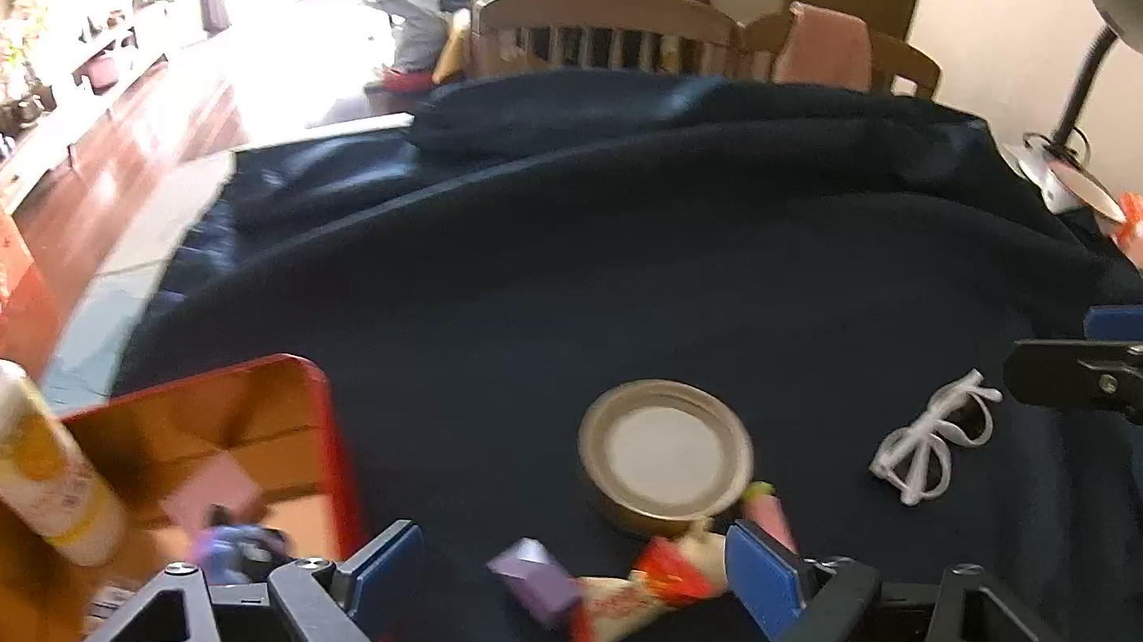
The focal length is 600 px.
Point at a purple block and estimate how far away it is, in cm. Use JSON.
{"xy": [525, 567], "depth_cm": 23.9}
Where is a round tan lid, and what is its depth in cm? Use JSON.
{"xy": [663, 451], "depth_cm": 27.3}
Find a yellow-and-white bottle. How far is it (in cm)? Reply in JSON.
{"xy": [80, 498], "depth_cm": 19.9}
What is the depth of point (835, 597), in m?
0.085
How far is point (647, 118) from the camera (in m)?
0.455
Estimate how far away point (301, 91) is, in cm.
251.4
